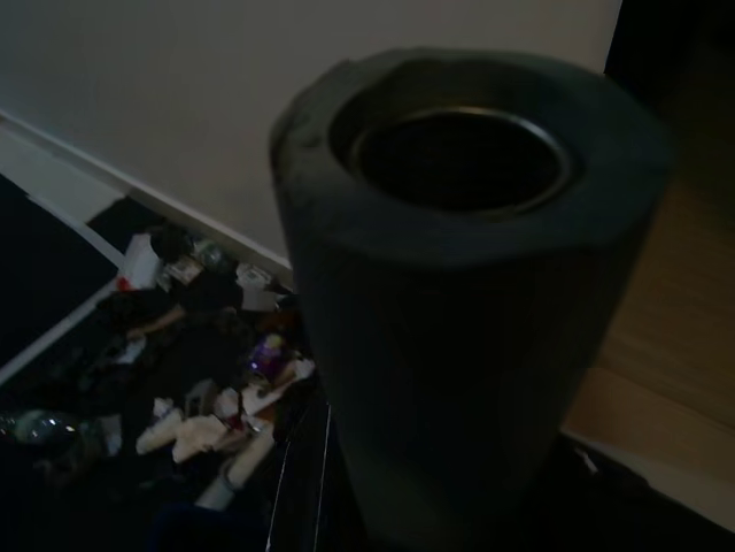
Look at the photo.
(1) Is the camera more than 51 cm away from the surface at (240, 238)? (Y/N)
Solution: Y
